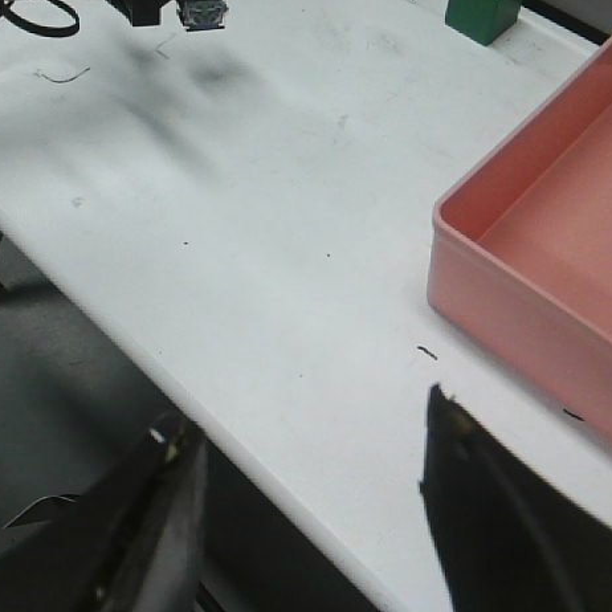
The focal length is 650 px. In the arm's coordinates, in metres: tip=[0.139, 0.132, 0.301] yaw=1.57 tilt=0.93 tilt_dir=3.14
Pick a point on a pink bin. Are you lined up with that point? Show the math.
Pink bin: at (580, 251)
Where the gripper would land, going straight down: below the image
Gap right in the image ≈ 0.197 m
Gap up in the image ≈ 0.235 m
Image right, in the arm's axes = (cos(yaw), sin(yaw)) = (cos(1.57), sin(1.57)) = (0.001, 1.000)
Image up, in the arm's axes = (-sin(yaw), cos(yaw)) = (-1.000, 0.001)
Move = gap right * image right + gap up * image up = 0.197 * (0.001, 1.000) + 0.235 * (-1.000, 0.001) = (-0.235, 0.197) m
New position = tip + move = (0.139, 0.132) + (-0.235, 0.197) = (-0.096, 0.329) m
Length of the move = sqrt((-0.235)^2 + 0.197^2) = 0.307 m
Lined up (within 0.02 m)? 0.307 >= 0.02, so no
